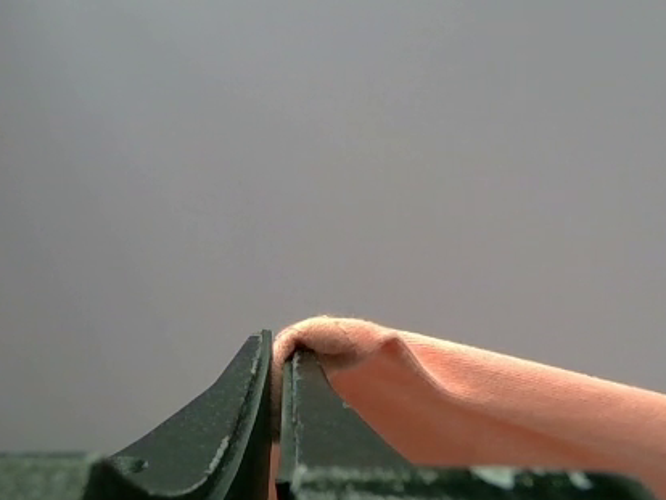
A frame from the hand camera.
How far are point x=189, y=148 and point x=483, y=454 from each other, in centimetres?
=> 53.9 cm
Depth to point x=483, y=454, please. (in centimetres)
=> 16.1 cm
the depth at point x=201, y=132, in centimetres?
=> 64.0 cm
